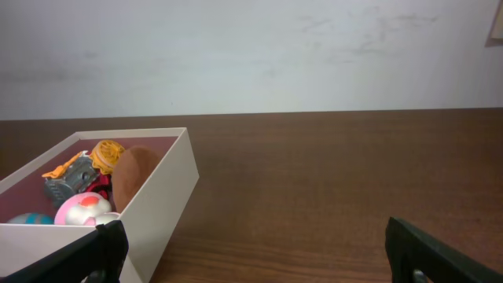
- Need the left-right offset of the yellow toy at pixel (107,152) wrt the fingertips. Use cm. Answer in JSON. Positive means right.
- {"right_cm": -21.1}
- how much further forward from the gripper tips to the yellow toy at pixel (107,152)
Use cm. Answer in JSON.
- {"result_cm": 26.0}
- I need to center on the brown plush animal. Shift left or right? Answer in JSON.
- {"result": "left"}
